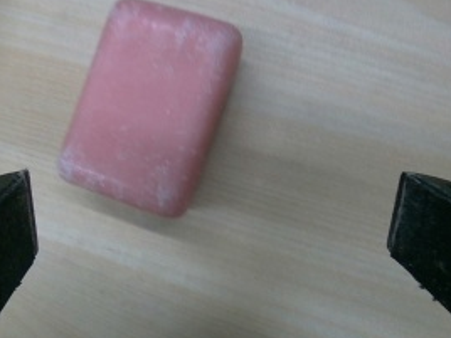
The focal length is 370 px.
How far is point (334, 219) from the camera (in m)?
0.150
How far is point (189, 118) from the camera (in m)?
0.131
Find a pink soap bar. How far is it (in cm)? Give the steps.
Pixel: (165, 61)
Edges: (118, 198), (183, 11)
Size in the image = √((183 − 118)² + (198 − 11)²) = 198 px
Actual size ≈ 7.4 cm
Distance from the camera = focal length × actual size ÷ size in the image = 370 × 7.4 ÷ 198 = 13.8 cm
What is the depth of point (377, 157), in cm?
14.8
